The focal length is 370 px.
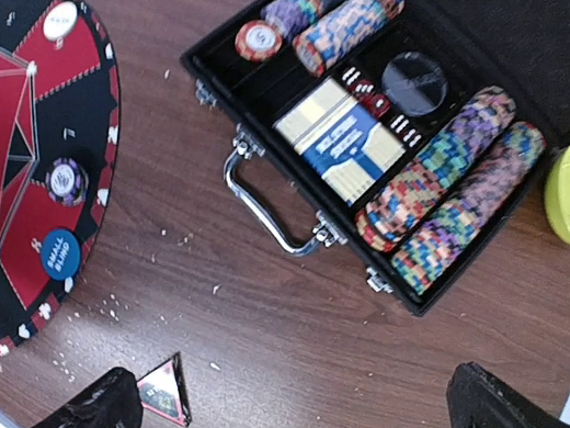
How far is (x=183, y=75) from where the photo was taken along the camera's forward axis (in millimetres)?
330

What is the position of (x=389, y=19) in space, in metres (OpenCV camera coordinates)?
(0.097, -0.179, 0.303)

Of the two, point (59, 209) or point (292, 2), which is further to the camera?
point (59, 209)

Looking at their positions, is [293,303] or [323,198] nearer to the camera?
[323,198]

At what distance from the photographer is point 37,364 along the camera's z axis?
302 millimetres

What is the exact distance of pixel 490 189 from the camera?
0.269m

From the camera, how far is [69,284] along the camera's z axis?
1.009ft

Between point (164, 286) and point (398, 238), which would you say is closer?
point (398, 238)

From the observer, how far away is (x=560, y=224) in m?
0.271

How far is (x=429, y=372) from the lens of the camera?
0.975ft

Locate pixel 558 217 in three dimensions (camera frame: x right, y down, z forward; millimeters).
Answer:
(244, 7, 271)

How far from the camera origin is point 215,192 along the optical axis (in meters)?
0.317

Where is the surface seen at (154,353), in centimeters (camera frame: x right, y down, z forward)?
(-11.6, 12.5, 30.3)

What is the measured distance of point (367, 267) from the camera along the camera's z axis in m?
0.279

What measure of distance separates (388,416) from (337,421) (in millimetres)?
47

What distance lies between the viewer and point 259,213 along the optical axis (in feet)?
1.003

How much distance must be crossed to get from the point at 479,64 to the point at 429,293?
0.208m

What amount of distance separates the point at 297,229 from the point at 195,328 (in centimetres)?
12.3

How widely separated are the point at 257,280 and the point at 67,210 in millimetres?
193

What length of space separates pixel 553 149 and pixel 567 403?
27.2 centimetres

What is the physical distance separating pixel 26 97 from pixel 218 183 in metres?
0.250
